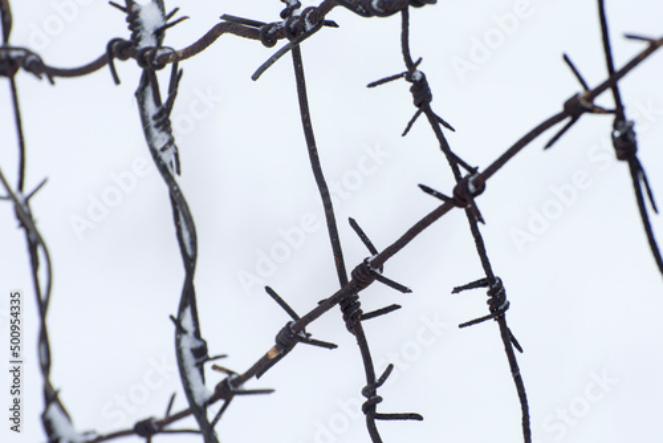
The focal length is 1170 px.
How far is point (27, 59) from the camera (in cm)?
46.5
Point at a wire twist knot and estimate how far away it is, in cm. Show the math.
Position in the image: (625, 139)
Edges: (622, 120), (626, 159)
Span in the image = √((626 − 622)² + (159 − 120)²) = 39 px
Real span ≈ 1.4 cm
Depth = focal length × real span / span in the image = 1170 × 1.4 / 39 = 42.0 cm
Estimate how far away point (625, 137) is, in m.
0.41
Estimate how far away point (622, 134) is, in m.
0.41
